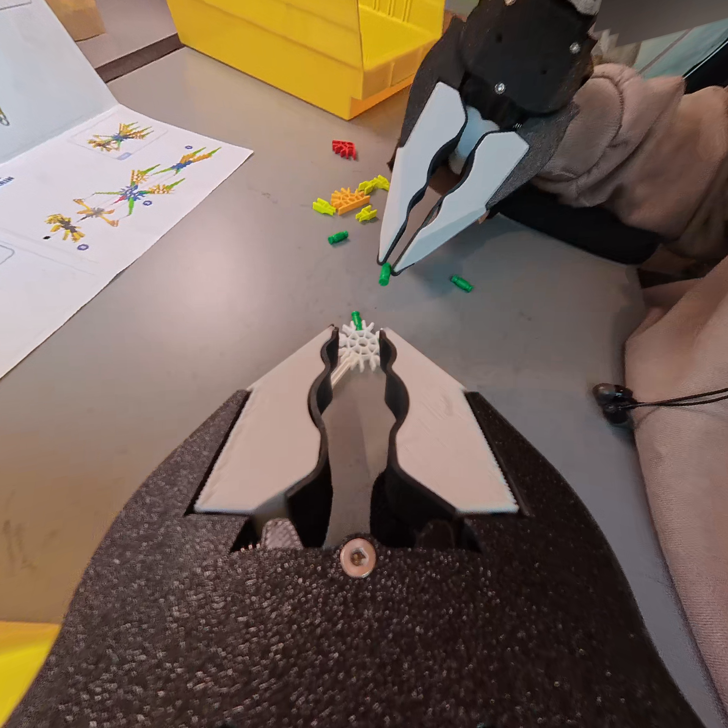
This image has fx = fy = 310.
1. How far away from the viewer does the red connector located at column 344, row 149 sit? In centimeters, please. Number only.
31.9
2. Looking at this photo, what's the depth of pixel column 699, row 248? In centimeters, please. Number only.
26.7
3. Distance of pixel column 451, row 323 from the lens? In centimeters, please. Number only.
22.9
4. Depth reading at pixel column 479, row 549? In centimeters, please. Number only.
5.7
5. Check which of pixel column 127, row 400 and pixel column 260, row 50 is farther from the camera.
pixel column 260, row 50
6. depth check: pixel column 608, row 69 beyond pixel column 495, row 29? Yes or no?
yes
